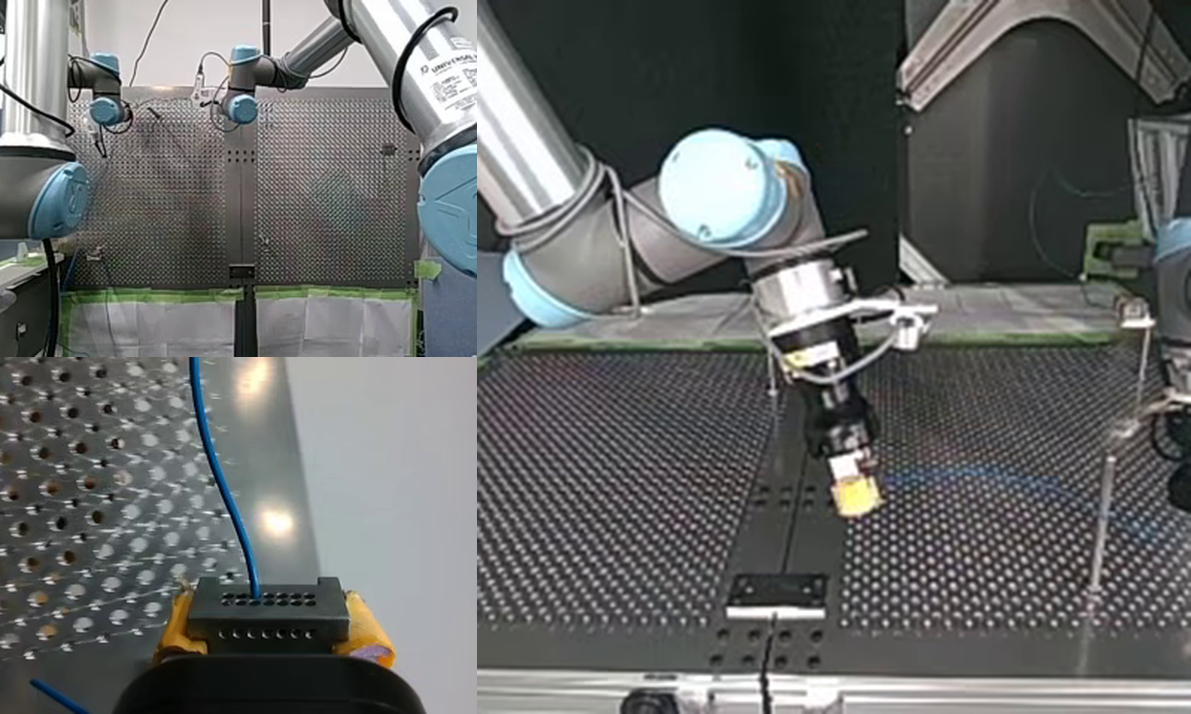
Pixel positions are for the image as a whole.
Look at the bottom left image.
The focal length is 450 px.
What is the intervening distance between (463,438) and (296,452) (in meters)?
0.14

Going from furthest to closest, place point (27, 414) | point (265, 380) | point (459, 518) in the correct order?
1. point (459, 518)
2. point (265, 380)
3. point (27, 414)

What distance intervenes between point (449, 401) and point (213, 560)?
0.21 meters

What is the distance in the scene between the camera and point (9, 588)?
0.26 m

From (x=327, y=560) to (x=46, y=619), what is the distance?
18.2 cm

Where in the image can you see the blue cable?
[222, 484]

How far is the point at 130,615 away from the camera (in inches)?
10.69

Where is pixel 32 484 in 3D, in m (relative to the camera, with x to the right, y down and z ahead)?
(-0.114, -0.028, 0.257)

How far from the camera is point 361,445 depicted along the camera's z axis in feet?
1.02

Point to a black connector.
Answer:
(269, 615)

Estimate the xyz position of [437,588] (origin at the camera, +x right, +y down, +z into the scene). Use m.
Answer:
(0.155, 0.041, 0.343)

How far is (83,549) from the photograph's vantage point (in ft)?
0.87

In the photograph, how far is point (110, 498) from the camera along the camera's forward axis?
0.874 feet

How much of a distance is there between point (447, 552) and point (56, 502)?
27.8 cm

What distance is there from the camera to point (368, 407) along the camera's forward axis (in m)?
0.31

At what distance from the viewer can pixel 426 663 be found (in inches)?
13.80

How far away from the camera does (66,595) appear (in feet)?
0.86

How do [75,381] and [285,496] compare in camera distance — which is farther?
[285,496]

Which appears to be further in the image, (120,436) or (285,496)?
(285,496)
